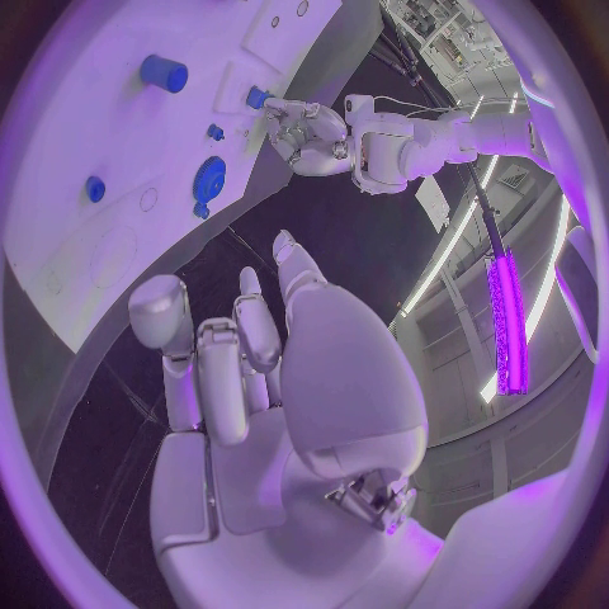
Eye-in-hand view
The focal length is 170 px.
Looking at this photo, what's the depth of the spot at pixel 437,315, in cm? Approximately 238.0 centimeters.
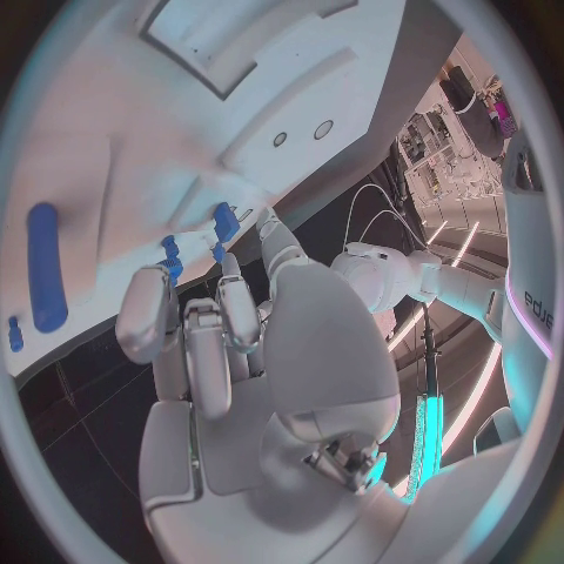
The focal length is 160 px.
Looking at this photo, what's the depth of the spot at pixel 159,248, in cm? Approximately 13.4 centimeters.
